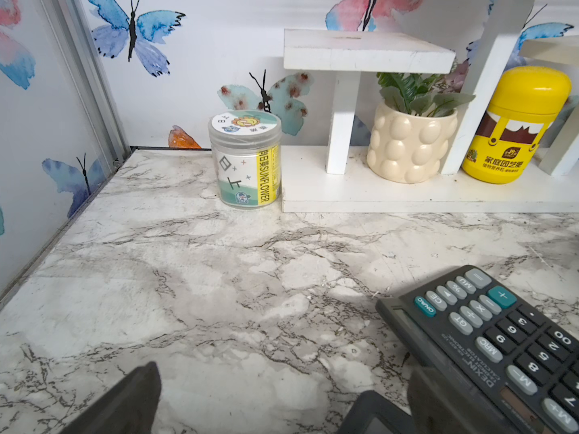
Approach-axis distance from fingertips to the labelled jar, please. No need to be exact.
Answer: Roughly 23 centimeters
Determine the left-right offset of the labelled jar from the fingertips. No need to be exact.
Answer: 4 centimeters to the left
